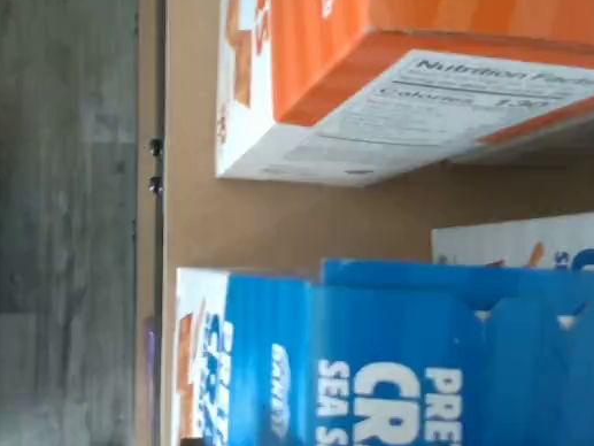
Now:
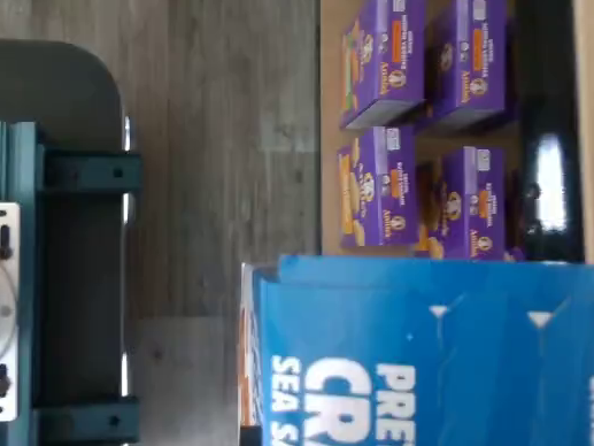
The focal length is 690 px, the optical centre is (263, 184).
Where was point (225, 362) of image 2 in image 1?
[37, 360]
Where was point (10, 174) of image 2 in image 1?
out of view
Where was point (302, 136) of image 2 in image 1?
[125, 126]
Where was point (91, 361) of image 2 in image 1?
out of view
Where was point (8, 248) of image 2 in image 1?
out of view
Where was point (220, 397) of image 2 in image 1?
[30, 397]
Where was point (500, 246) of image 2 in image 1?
hidden
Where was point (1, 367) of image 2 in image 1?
out of view
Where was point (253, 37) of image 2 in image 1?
[73, 24]
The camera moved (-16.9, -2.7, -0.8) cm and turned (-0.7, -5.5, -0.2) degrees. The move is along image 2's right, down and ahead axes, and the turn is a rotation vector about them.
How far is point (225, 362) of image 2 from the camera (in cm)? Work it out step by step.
Same point in image 1: (37, 360)
Lens distortion: small
Without the rotation = (37, 360) rotated by (0.7, 5.5, 0.2) degrees = (108, 346)
Parallax in x = 108 − 225 = -117 px
Pixels from centre = 108 − 263 = -155 px
Depth = (focal length × move right − pixels from centre × move ahead) ÷ parallax = (690 × (-16.9) − (-155) × (-0.8)) ÷ (-117) = (-11661 − 124) ÷ (-117) = -11785 ÷ (-117) = 100.7 cm
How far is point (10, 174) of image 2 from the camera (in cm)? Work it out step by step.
Same point in image 1: out of view, so can't triangulate
Depth ≈ 63.2 cm
